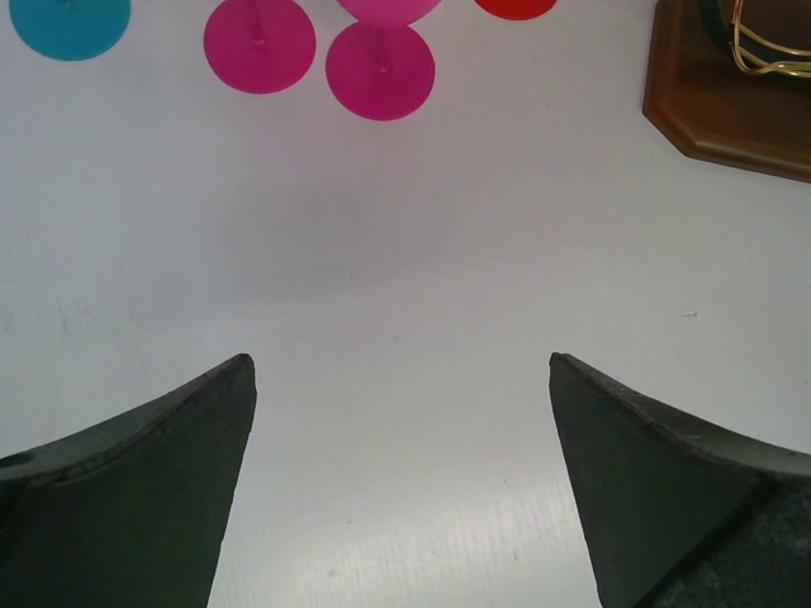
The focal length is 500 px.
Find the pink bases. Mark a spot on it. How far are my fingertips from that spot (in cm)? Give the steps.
Where the fingertips would meet: pixel (402, 366), depth ≈ 14.9 cm
Pink bases: pixel (382, 70), depth ≈ 33.6 cm
Ahead = object depth − fingertip depth = 33.6 − 14.9 = 18.7 cm
Right of the fingertips ≈ -1.6 cm
Down from the fingertips ≈ -17.9 cm
Total distance = √(ahead² + right² + down²) = √(18.7² + (-1.6)² + (-17.9)²) = 25.9 cm
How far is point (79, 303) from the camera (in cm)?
30.7
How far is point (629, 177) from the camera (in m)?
0.346
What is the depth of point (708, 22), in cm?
31.4
